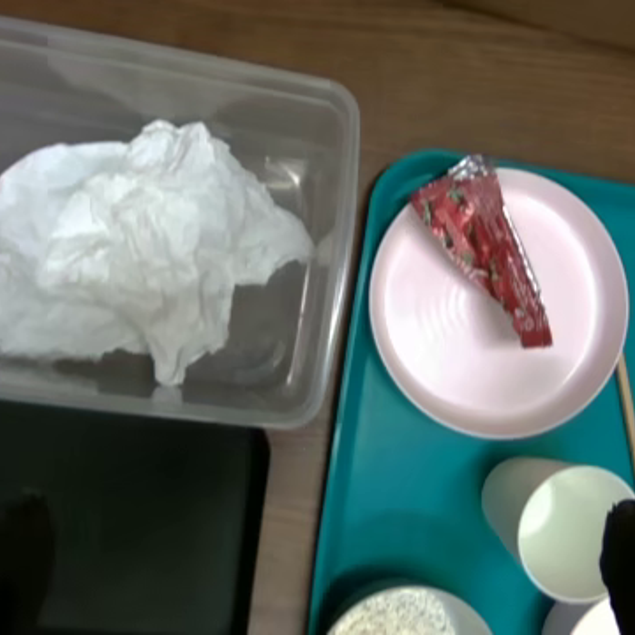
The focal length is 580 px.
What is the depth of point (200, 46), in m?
0.395
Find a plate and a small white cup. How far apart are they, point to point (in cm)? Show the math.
Plate: pixel (500, 388), depth ~ 40.5 cm
Small white cup: pixel (551, 500), depth ~ 32.4 cm
Difference in the image plane ~ 5.4 cm
Depth difference = 40.5 - 32.4 = 8.1 cm
Total distance = sqrt(difference in the image plane**2 + depth difference**2) = sqrt(5.4**2 + 8.1**2) = 9.7 cm
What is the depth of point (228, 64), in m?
0.292
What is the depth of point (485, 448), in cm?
40.5
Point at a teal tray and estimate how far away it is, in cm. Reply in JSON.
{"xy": [406, 531], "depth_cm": 39.6}
